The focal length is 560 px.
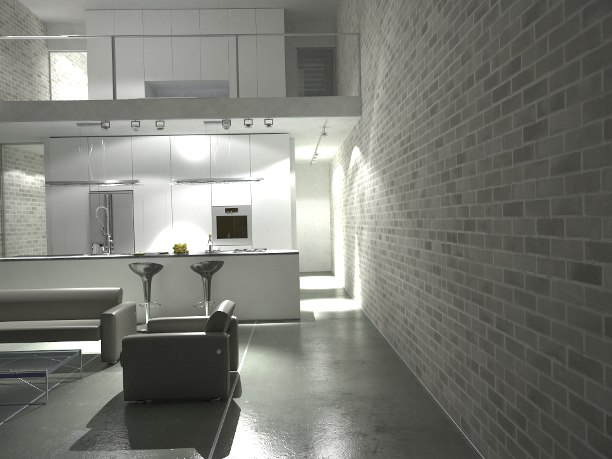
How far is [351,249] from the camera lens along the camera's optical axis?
33.7 ft

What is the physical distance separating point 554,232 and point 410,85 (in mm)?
3037

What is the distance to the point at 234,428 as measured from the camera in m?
3.88

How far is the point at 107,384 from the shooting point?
5.05m

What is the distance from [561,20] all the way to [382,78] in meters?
4.42

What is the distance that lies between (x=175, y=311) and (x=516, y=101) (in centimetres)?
632

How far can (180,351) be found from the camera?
444 cm

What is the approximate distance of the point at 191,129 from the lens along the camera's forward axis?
9.45m

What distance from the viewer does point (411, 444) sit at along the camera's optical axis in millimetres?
3535

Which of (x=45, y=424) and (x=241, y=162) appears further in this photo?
(x=241, y=162)

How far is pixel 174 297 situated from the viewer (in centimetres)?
805

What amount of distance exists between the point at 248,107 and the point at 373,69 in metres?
2.15

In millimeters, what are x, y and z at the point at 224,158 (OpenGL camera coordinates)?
(-1449, 1259, -9933)

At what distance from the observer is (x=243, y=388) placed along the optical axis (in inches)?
190

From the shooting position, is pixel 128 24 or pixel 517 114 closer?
pixel 517 114

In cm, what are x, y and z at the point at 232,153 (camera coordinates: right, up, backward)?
(-129, 134, -994)

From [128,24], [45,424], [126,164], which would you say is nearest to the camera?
[45,424]

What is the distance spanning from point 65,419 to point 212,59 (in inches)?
368

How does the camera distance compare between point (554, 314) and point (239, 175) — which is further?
point (239, 175)

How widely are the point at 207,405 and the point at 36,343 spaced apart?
3.53m

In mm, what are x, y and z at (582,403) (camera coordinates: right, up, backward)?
(1074, -674, -2171)

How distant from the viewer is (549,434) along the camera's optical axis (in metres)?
2.46

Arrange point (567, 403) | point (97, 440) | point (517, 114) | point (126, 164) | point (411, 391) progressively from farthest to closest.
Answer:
point (126, 164) → point (411, 391) → point (97, 440) → point (517, 114) → point (567, 403)
